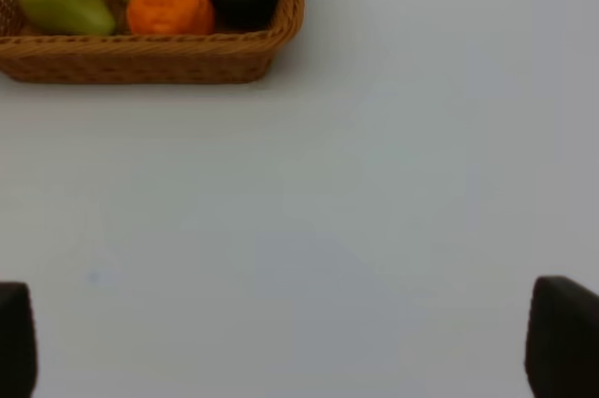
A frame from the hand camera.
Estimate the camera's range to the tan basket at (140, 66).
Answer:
Roughly 0.522m
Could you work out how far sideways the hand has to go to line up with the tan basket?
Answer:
0.105m to the left
